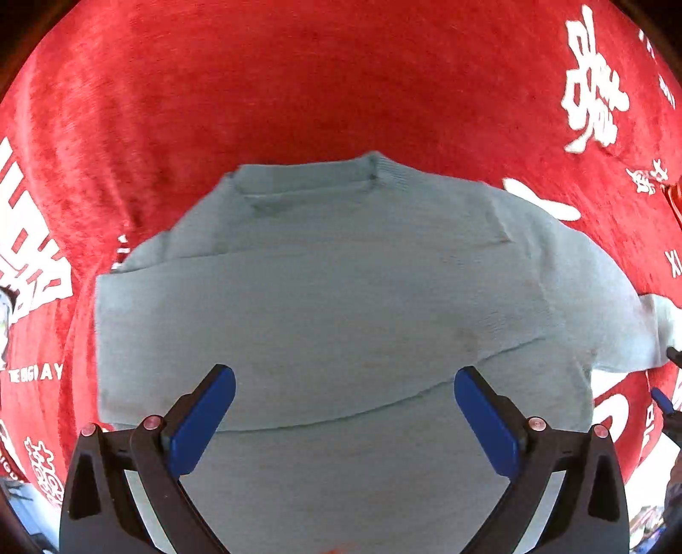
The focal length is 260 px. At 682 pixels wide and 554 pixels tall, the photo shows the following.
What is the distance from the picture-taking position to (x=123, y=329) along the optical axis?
6.57 inches

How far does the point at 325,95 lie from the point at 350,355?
9.91 inches

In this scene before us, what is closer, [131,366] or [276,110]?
[131,366]

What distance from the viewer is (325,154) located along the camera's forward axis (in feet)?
0.71

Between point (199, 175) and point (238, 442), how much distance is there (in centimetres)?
22.9

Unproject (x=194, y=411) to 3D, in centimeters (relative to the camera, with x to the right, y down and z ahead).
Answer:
(-4.9, 4.0, 7.1)

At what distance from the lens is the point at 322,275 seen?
7.12 inches

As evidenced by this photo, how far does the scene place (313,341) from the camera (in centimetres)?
16.9

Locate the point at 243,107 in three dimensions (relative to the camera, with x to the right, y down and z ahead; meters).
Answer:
(-0.102, -0.190, 0.215)

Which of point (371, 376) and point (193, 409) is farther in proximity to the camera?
point (371, 376)

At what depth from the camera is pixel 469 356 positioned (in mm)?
168

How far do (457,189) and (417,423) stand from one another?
18.8cm

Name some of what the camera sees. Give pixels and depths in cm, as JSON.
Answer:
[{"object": "small pale grey-blue sweater", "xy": [341, 307], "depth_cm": 17.6}, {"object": "red cloth", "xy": [298, 85], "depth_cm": 22.2}]

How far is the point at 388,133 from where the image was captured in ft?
0.73

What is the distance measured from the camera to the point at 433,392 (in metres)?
0.16

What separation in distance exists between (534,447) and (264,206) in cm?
21.7

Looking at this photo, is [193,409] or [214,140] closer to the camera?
[193,409]

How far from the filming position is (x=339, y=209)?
7.67 inches
